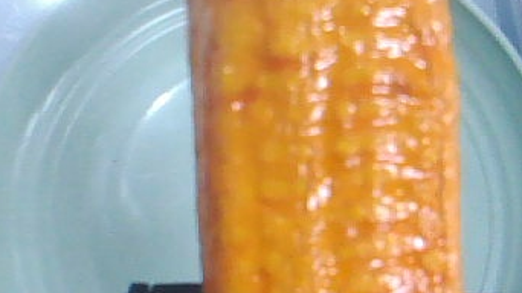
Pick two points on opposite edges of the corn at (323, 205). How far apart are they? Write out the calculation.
Actual size ≈ 3.2 cm
Edges: (201, 212), (460, 198)
Size in pixels = √((460 - 201)² + (212 - 198)²) = 259 px
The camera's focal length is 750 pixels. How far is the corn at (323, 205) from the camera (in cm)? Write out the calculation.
Distance = focal length · actual size / size in pixels = 750 · 3.2 / 259 = 9.3 cm
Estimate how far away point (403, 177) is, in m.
0.089
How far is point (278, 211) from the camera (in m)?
0.086
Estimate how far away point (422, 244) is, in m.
0.090
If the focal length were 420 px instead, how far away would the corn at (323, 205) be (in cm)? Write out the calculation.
Distance = focal length · actual size / size in pixels = 420 · 3.2 / 259 = 5.2 cm
